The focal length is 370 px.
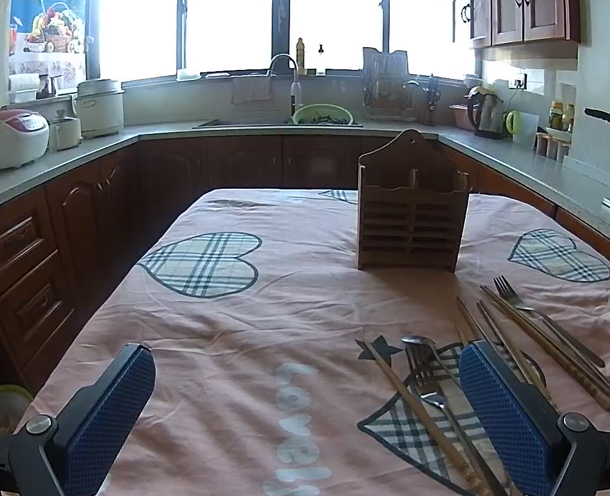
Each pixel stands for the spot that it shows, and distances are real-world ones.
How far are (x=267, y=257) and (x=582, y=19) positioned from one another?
135.5 centimetres

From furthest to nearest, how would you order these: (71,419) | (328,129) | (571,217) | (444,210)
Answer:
(328,129)
(571,217)
(444,210)
(71,419)

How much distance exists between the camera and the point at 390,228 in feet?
1.680

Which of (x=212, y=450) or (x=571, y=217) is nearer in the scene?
(x=212, y=450)

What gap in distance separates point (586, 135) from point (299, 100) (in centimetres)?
144.1

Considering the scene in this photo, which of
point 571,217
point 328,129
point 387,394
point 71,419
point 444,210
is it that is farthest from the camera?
point 328,129

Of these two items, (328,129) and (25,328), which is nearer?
(25,328)

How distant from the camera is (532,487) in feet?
0.202

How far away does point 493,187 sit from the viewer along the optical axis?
1.138 metres

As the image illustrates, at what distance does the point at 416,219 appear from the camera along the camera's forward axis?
50.2cm

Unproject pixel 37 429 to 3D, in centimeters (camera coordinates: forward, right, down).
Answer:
(6.0, -5.9, 4.1)

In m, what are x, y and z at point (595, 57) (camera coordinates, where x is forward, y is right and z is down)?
(0.848, 0.982, -0.634)

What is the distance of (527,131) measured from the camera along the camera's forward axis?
1.487m

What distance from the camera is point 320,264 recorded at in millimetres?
528

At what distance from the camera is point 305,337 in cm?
35.9

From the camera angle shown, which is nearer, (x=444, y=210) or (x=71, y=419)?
(x=71, y=419)

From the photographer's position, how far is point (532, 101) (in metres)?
1.637

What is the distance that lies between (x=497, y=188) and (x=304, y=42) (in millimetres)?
1417

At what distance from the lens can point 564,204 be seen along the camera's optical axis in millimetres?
759

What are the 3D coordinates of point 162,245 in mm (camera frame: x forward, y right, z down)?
(585, -235, -3)

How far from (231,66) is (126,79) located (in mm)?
727

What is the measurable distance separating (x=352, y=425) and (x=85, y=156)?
4.299 feet

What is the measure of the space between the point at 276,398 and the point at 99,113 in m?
1.839
